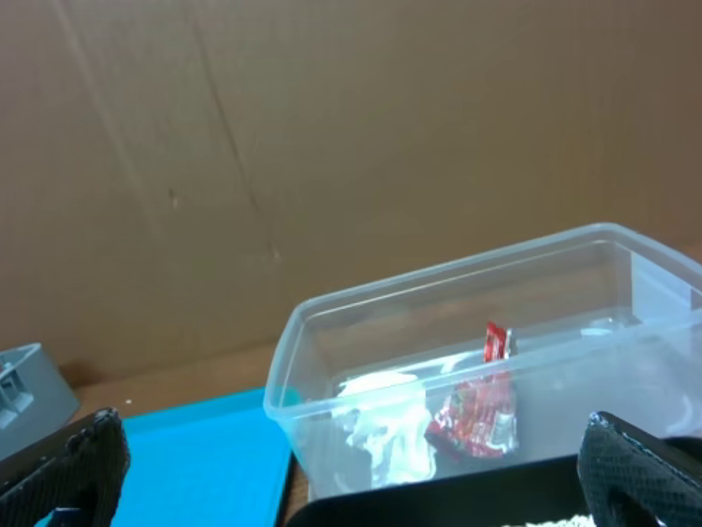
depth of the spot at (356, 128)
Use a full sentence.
Relative to the camera, the spot at (356, 128) sits at a depth of 56.7 centimetres.
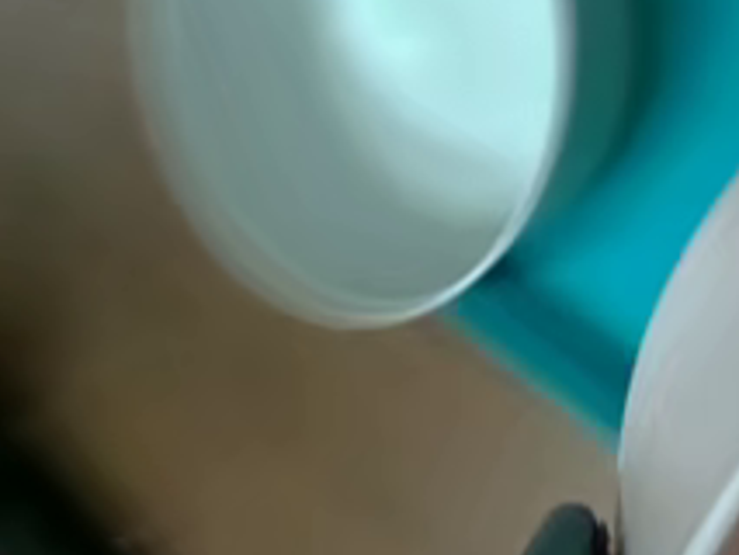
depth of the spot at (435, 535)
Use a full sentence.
Relative to the camera, the spot at (435, 535) sits at a depth of 31.7 centimetres.
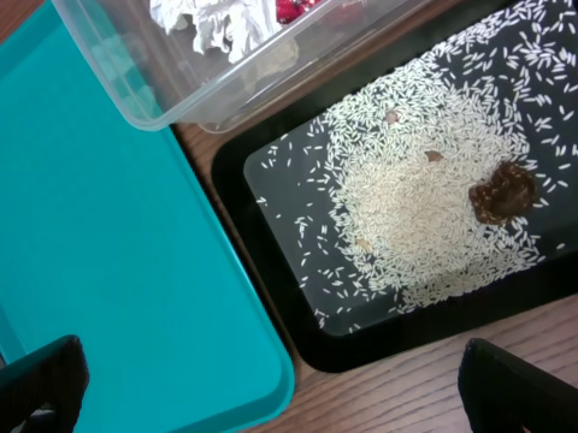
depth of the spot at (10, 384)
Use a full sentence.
Relative to the camera, the spot at (10, 384) sits at a depth of 6.7 centimetres.
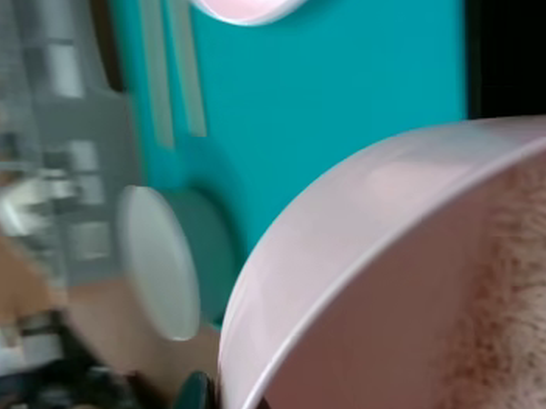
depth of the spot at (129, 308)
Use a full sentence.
Relative to the camera, the spot at (129, 308) sits at a depth of 61.7 centimetres.
